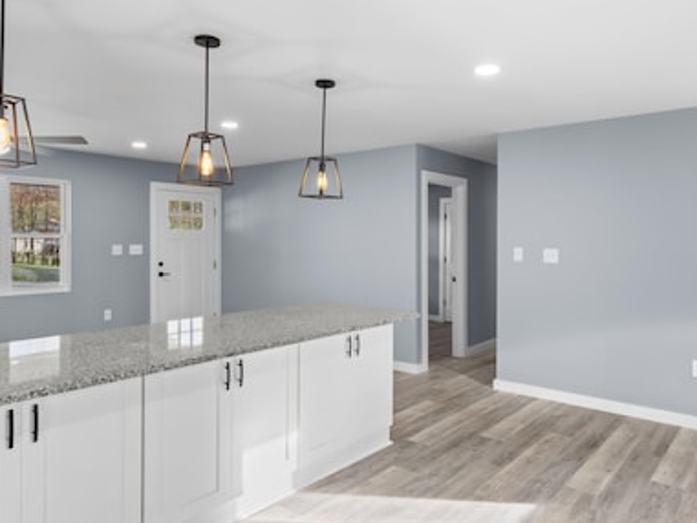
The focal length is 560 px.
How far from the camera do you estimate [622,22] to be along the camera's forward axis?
2593mm

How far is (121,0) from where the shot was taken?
7.88ft

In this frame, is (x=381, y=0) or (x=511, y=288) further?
(x=511, y=288)

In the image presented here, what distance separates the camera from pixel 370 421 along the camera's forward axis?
11.6ft

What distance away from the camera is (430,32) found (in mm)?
2726

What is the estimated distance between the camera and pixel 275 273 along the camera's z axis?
6989 millimetres

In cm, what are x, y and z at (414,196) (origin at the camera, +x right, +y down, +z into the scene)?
(66, -66, 562)

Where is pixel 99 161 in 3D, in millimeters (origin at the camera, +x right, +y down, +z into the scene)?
(-2966, -1188, 6584)

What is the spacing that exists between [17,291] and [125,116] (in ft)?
8.85

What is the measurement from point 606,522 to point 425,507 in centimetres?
88

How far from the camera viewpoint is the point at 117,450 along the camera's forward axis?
2.15 m

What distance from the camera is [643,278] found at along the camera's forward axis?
4332mm

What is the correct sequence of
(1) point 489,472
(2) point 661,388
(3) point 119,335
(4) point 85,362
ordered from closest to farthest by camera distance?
(4) point 85,362
(3) point 119,335
(1) point 489,472
(2) point 661,388

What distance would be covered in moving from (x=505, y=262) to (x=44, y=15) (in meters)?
3.97

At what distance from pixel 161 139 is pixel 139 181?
1597 mm

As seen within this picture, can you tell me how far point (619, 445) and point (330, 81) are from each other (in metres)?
3.09

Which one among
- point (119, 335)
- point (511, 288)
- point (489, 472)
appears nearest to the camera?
point (119, 335)

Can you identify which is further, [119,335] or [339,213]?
[339,213]

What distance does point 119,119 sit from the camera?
4.69 m

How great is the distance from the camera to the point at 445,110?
14.0 feet

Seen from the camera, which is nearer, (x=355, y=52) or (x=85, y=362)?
(x=85, y=362)

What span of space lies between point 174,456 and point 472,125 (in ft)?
11.9

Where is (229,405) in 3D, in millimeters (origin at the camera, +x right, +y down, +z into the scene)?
(-558, 673, 2596)
